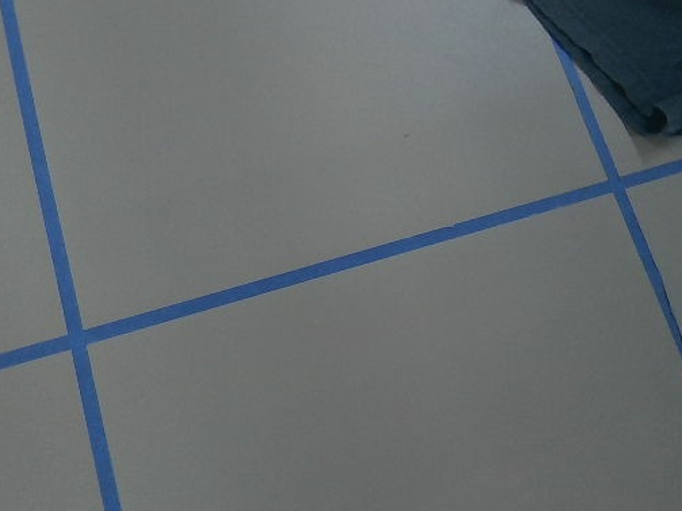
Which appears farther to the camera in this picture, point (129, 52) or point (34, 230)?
point (129, 52)

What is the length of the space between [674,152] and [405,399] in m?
0.28

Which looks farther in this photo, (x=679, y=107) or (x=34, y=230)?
(x=679, y=107)

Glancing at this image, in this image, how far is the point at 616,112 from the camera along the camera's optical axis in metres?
0.48

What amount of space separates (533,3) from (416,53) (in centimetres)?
10.8

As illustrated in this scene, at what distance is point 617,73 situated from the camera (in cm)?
48.8

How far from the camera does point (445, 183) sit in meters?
0.46

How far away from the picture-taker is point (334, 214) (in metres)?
0.45

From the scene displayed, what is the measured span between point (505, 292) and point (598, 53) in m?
0.21

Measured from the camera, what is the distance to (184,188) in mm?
446

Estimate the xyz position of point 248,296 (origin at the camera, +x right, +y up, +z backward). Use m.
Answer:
(-0.064, -0.028, -0.435)

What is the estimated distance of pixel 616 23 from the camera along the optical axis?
1.625ft

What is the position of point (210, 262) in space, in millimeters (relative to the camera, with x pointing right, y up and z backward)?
(-90, -5, -437)

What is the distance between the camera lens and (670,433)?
43.8cm

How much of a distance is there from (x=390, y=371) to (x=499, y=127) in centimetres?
20.1

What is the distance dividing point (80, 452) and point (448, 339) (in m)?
0.25

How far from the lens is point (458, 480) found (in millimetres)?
421

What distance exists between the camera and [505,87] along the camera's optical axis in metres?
0.48

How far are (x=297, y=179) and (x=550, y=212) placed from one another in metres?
0.19

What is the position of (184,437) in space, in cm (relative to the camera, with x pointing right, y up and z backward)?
(-10.1, -11.8, -41.4)
